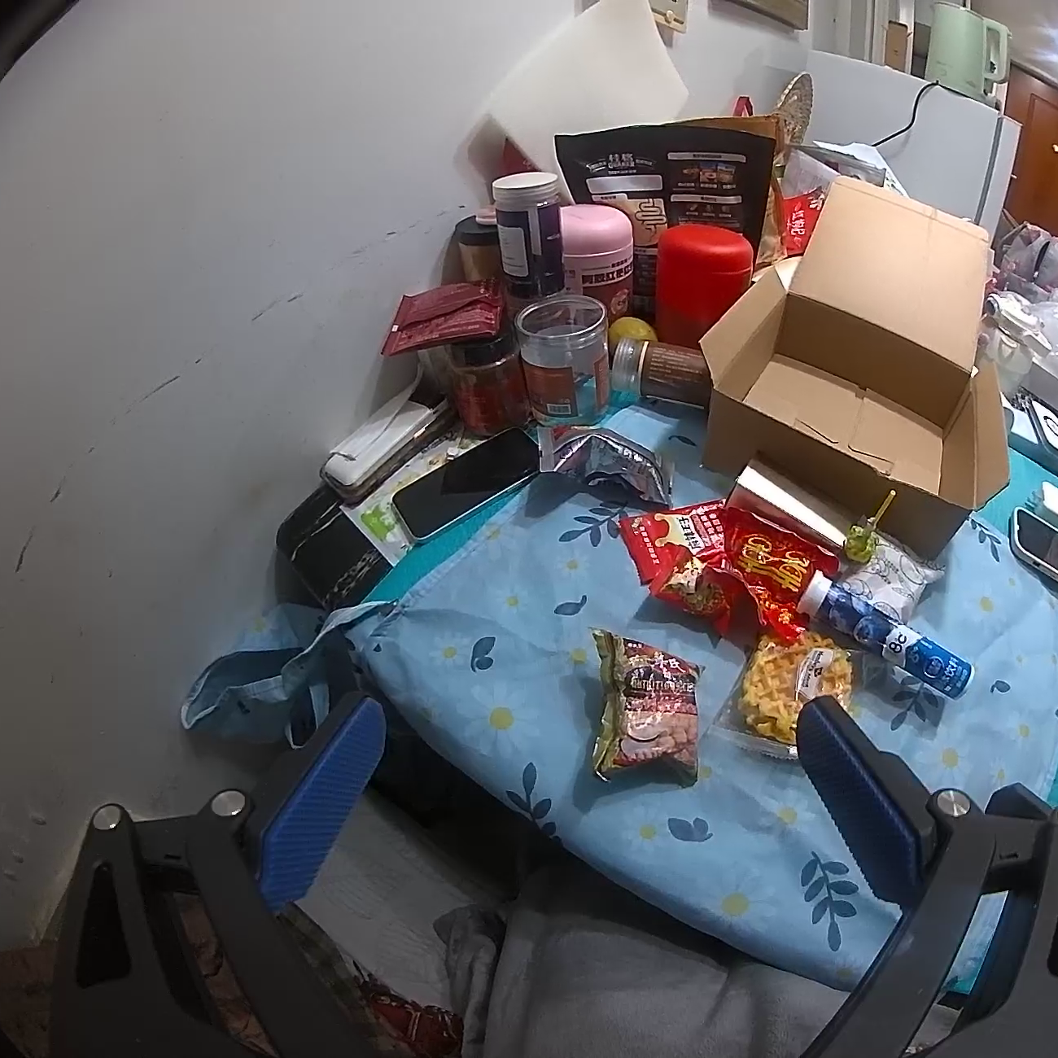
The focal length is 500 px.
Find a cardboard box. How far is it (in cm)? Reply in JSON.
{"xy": [846, 376], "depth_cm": 49.7}
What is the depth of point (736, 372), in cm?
41.6
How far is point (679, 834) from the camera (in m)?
0.267
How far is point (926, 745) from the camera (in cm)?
27.7
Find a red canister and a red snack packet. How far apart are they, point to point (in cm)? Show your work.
Red canister: at (701, 273), depth ≈ 42.1 cm
Red snack packet: at (692, 531), depth ≈ 38.8 cm
Difference in the image plane ≈ 25.3 cm
Depth difference = 42.1 - 38.8 = 3.3 cm
Distance = √(difference in the image plane² + depth difference²) = √(25.3² + 3.3²) = 25.5 cm
